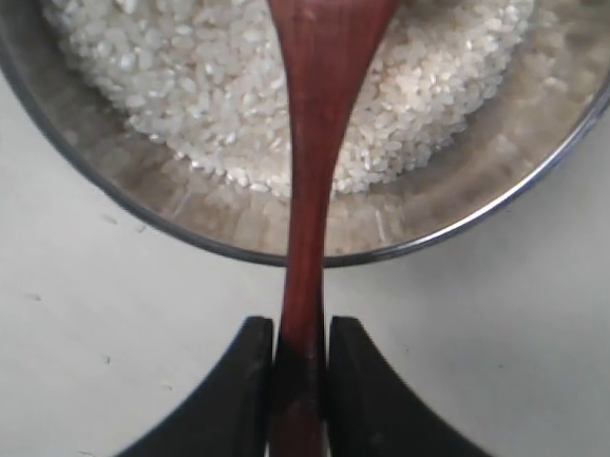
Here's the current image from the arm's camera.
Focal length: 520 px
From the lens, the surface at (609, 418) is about 287 mm away.
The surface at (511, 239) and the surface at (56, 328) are 201 mm apart.
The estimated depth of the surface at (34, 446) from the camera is 271 mm.
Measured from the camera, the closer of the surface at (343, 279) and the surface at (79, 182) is the surface at (79, 182).
